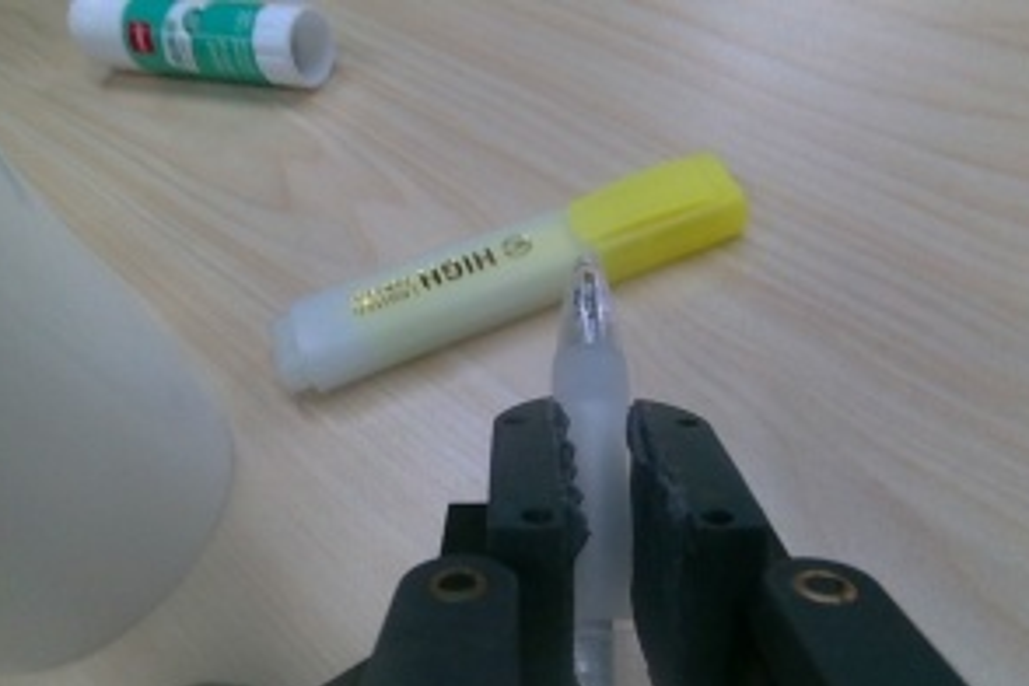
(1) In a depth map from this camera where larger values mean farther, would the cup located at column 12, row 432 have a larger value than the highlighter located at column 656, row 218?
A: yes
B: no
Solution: B
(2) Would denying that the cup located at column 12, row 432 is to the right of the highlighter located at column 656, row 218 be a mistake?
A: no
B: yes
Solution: A
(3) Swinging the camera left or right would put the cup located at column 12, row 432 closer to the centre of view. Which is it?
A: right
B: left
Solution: B
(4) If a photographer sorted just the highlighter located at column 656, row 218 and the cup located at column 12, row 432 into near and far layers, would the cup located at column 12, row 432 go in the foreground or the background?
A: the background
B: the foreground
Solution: B
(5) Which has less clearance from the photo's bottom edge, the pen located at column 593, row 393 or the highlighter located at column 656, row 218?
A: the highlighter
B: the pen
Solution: B
